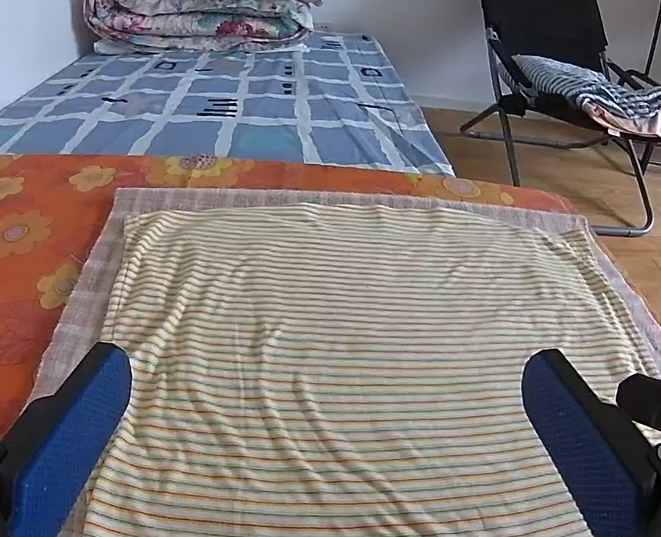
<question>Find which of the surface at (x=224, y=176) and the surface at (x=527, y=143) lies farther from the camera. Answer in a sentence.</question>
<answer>Of the two, the surface at (x=224, y=176) and the surface at (x=527, y=143), the farther is the surface at (x=527, y=143).</answer>
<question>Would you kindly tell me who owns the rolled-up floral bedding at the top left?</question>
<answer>I'm sorry, but the photo doesn't show who owns it.</answer>
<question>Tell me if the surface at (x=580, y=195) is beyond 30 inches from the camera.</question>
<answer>Yes</answer>
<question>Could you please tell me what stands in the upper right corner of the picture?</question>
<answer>It is a dark folding chair with a metal frame.</answer>
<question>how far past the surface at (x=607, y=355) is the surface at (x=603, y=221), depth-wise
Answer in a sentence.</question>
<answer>From the camera, the surface at (x=603, y=221) is more distant than the surface at (x=607, y=355) by 34.9 inches.</answer>
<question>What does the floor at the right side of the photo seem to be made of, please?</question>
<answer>It seems to be made of wood or a wood-look laminate.</answer>
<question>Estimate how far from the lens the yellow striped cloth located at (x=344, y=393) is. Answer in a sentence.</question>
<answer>The scene depth at the yellow striped cloth located at (x=344, y=393) is 15.2 inches.</answer>
